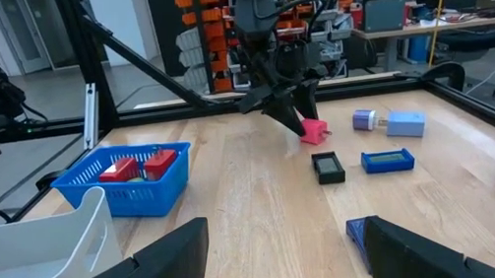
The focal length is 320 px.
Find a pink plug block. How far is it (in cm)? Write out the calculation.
Position in the image: (315, 125)
Edges: (313, 144), (315, 119)
Apparent size = sqrt((315 - 313)^2 + (144 - 119)^2) = 25 px
Actual size: about 4.4 cm
Distance from the camera = focal length * actual size / apparent size = 320 * 4.4 / 25 = 56.3 cm
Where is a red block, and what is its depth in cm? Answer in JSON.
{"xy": [157, 164], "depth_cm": 39.6}
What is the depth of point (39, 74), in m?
5.27
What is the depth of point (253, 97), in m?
0.49
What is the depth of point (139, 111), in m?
0.77
